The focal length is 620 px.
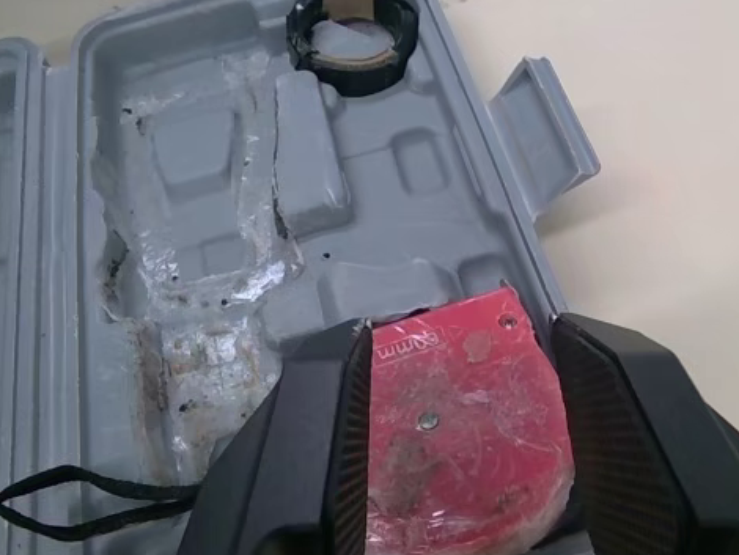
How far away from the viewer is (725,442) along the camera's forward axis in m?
0.06

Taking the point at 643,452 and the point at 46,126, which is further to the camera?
the point at 46,126

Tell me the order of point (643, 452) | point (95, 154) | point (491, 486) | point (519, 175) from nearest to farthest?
point (643, 452)
point (491, 486)
point (519, 175)
point (95, 154)

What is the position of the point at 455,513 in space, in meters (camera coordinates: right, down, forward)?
(0.018, 0.049, 0.127)

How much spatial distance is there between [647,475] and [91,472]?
120 millimetres

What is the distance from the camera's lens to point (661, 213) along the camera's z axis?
0.18m

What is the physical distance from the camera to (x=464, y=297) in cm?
16.1

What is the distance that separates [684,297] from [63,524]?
0.17m

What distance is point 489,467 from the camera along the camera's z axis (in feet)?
0.43

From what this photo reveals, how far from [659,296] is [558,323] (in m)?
0.09

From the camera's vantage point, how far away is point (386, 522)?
0.13 metres

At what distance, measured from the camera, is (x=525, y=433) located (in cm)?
13.3

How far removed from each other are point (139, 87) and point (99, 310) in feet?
0.30

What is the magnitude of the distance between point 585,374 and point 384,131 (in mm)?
127

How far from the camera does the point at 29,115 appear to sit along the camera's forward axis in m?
0.20

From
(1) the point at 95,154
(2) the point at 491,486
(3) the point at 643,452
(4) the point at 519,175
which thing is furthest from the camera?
(1) the point at 95,154

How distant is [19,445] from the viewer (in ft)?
0.50

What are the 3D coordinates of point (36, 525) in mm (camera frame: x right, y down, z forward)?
(-71, 53, 135)

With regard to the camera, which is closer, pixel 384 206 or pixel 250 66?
pixel 384 206

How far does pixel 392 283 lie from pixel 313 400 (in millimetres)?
89

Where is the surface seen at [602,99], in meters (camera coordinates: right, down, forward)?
(0.078, -0.060, 0.203)

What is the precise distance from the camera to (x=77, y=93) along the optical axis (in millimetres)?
202

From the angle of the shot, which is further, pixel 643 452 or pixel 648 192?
pixel 648 192
